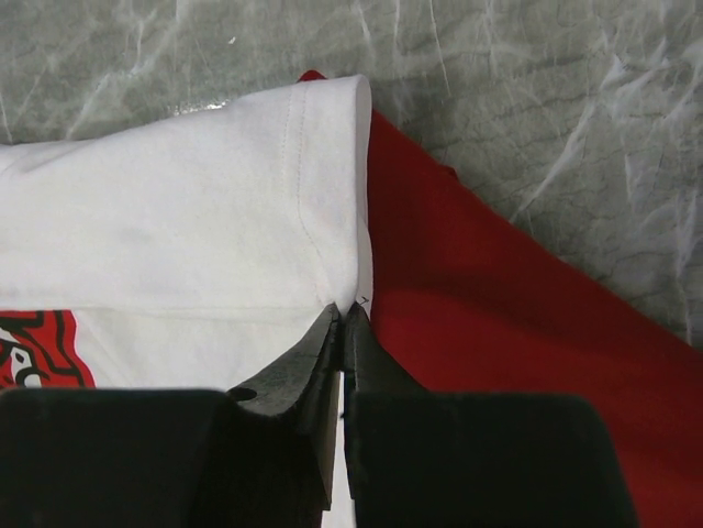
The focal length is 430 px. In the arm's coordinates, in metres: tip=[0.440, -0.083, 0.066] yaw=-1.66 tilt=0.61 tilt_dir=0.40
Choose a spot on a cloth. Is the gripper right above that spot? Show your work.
Cloth: pixel (479, 310)
Spot straight below the gripper: (369, 287)
Error right in the picture ≈ 0.044 m
Error up in the picture ≈ -0.004 m
Picture right, in the arm's axes = (cos(yaw), sin(yaw)) = (cos(-1.66), sin(-1.66)) = (-0.089, -0.996)
Picture up, in the arm's axes = (-sin(yaw), cos(yaw)) = (0.996, -0.089)
Move = error right · picture right + error up · picture up = 0.044 · (-0.089, -0.996) + (-0.004) · (0.996, -0.089) = (-0.008, -0.043) m
Goal = tip + move = (0.440, -0.083) + (-0.008, -0.043) = (0.432, -0.126) m
Distance to move = √((-0.008)² + (-0.043)²) = 0.044 m
Lined up (within 0.02 m)? 0.044 ≥ 0.02, so no
